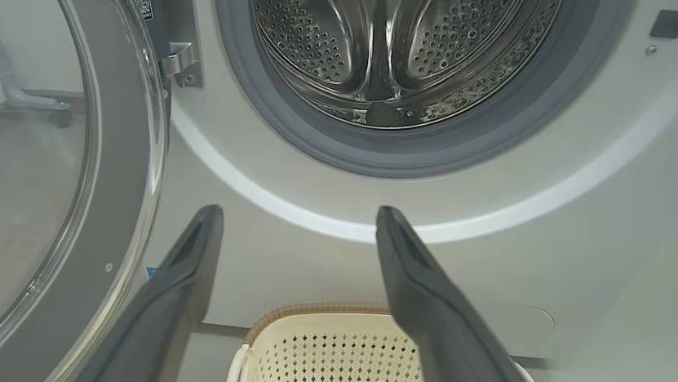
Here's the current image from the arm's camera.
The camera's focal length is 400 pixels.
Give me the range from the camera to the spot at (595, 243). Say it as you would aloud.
forty-five centimetres
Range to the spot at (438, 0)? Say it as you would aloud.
sixty-one centimetres
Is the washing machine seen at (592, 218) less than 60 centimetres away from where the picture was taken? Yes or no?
yes
